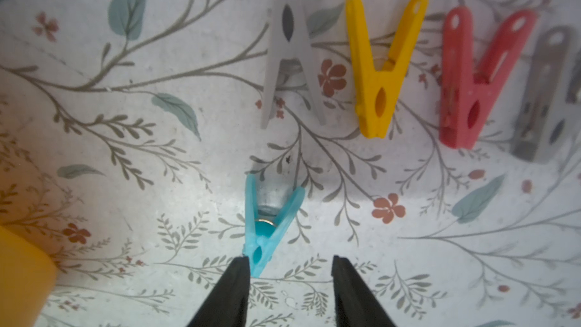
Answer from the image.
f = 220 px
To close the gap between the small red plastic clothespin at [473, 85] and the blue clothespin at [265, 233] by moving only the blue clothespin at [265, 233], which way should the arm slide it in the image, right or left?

right

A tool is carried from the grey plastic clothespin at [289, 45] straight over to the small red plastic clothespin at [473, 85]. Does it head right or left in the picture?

right

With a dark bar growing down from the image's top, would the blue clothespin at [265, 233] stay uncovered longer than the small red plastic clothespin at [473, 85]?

yes

